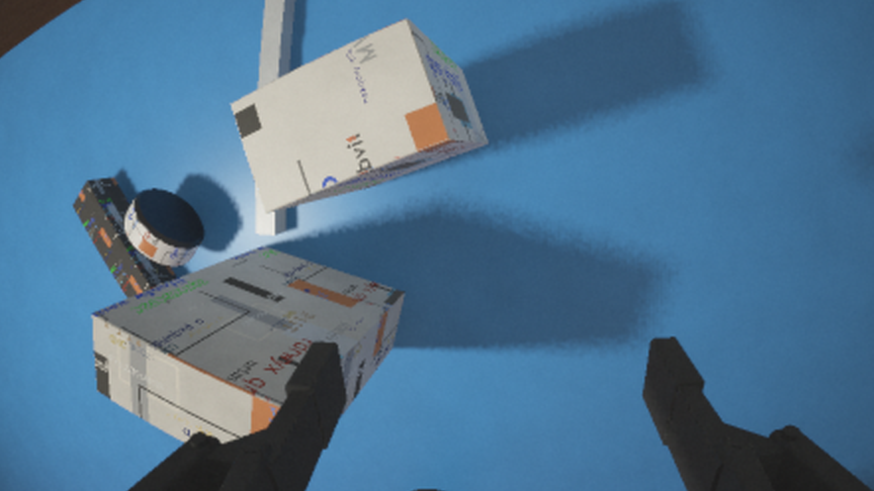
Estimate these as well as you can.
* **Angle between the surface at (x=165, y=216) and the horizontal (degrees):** 90
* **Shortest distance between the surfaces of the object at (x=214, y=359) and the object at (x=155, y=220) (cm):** 5.7
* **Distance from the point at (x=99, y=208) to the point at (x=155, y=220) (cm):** 11.9
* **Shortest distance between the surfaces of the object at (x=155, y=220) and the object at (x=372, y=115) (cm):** 18.3
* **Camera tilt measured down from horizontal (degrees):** 74
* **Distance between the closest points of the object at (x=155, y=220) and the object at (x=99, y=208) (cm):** 4.1
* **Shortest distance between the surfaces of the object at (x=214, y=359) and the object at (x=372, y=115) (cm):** 8.6
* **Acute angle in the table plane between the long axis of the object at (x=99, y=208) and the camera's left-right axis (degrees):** 49
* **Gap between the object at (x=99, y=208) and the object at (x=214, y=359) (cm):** 11.1
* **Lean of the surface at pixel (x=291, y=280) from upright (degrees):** 0
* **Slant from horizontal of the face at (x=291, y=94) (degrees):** 0
